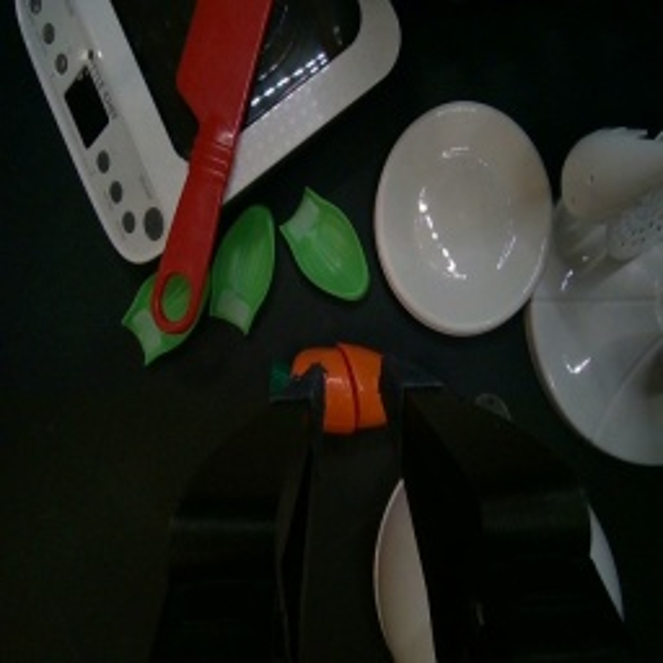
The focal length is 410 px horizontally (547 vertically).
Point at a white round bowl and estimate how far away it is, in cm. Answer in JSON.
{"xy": [467, 213], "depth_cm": 22.8}
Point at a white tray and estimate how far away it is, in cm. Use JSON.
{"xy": [138, 130], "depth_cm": 22.7}
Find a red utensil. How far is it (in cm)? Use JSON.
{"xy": [200, 151], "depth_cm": 21.5}
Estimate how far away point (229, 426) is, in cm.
25.0
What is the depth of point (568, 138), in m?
0.235
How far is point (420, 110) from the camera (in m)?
0.241
